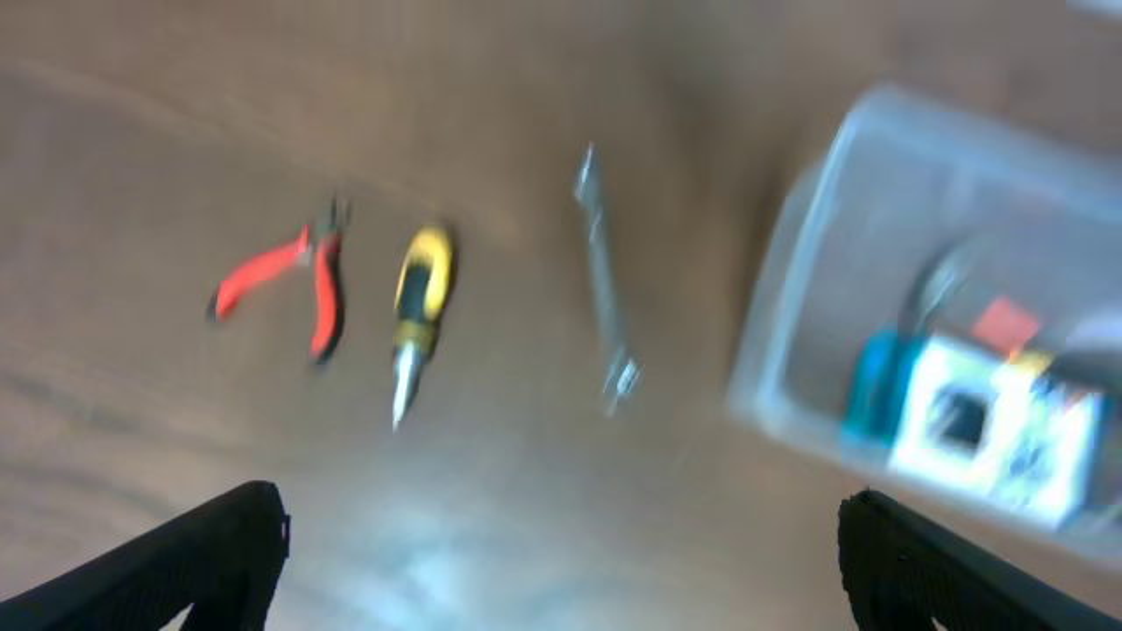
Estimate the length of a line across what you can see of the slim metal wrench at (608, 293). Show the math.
Actual size ~ 17.6 cm
Opposite edges: (587, 146), (624, 398)
Size in the image = sqrt((624 - 587)**2 + (398 - 146)**2) = 255 px
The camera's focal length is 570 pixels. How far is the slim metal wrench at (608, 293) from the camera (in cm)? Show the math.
Depth = focal length * actual size / size in the image = 570 * 17.6 / 255 = 39.3 cm
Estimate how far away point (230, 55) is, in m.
0.40
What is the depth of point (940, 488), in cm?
37.7
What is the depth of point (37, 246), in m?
0.37
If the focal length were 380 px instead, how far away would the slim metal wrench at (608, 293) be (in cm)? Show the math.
Depth = focal length * actual size / size in the image = 380 * 17.6 / 255 = 26.2 cm
